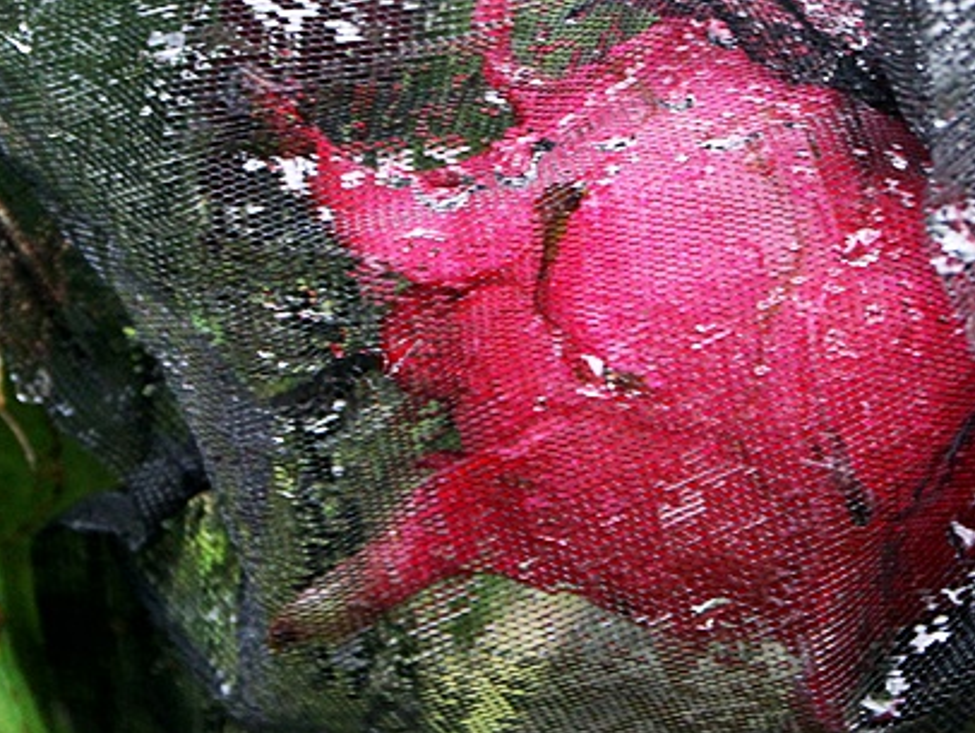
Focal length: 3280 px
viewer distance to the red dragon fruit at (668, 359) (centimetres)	46.2
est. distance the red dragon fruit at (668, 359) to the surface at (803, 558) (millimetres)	34
